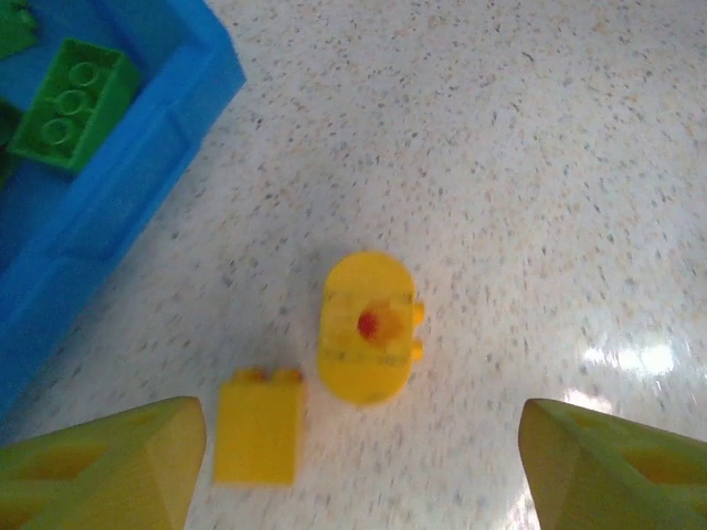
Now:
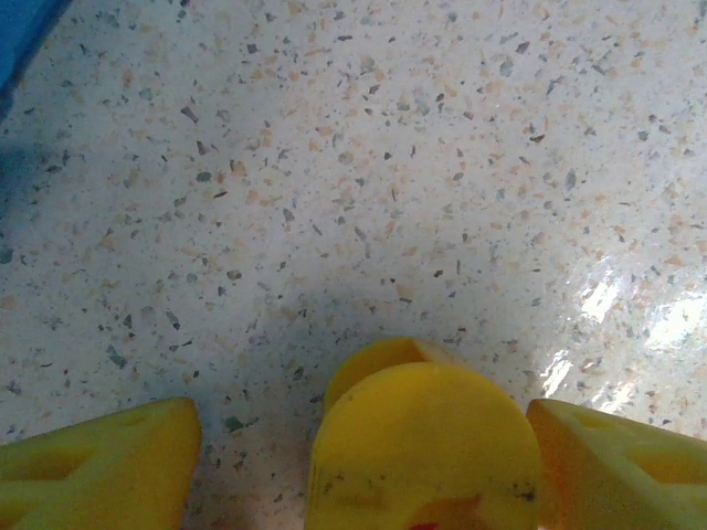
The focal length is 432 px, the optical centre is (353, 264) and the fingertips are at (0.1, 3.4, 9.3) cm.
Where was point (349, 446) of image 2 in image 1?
[338, 282]
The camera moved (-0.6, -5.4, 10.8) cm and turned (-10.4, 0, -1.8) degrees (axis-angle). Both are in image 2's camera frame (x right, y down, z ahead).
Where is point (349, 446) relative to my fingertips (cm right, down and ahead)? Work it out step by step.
Same point in image 1: (338, 282)
Lens distortion: small
Without the rotation = (338, 282) rotated by (10.4, 0, 1.8) degrees = (339, 203)
Disparity in y = 203 − 446 = -243 px
Pixels from centre = 203 − 264 = -61 px
Depth = (focal length × move down − pixels from centre × move ahead) ÷ disparity = (432 × (-5.4) − (-61) × 10.8) ÷ (-243) = (-2332.8 − (-658.8)) ÷ (-243) = -1674 ÷ (-243) = 6.9 cm
Right of the camera = (x − centre x) × depth ÷ focal length = (349 − 353) × 6.9 ÷ 432 = -0.1 cm
Down from the camera = (y − centre y) × depth ÷ focal length = (446 − 264) × 6.9 ÷ 432 = 2.9 cm
Offset = (right, down, depth) − fingertips = (-0.1, 2.9, 6.9) − (0.1, 3.4, 9.3) = (-0.2, -0.5, -2.4) cm
Between the fingers? maybe
